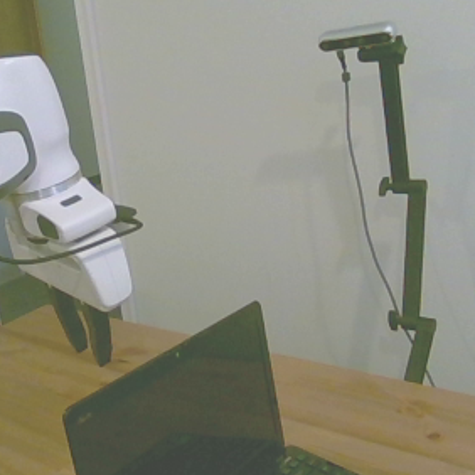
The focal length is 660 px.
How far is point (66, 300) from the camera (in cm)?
76.2
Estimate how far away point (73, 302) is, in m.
0.77
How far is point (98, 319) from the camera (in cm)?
70.6
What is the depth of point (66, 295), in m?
0.76
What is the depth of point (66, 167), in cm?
65.4
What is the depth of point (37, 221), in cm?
64.2
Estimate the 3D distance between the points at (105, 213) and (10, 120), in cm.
12.4
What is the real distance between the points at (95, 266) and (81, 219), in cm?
4.6
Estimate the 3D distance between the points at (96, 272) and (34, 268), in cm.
14.8
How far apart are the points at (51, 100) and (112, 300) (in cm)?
20.0
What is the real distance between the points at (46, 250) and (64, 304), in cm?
8.3
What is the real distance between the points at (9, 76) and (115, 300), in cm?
23.2
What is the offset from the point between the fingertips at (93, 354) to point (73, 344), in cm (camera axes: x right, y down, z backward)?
-2.5, -1.0, -1.2
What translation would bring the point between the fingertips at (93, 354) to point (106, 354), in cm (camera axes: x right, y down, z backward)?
1.8, -0.6, 3.3
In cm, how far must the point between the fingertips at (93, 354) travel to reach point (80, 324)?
3.9
